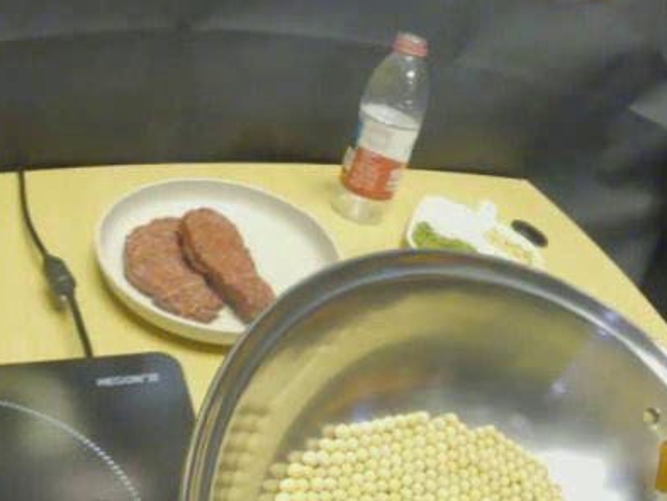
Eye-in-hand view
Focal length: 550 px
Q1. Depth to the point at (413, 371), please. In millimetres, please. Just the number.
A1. 257

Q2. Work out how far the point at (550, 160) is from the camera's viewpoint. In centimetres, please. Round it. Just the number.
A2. 91

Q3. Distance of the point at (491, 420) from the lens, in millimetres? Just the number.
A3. 269

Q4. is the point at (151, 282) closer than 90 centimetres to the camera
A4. yep

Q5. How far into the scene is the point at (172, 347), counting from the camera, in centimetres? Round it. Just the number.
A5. 39

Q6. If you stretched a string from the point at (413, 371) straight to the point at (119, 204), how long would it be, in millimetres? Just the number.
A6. 330

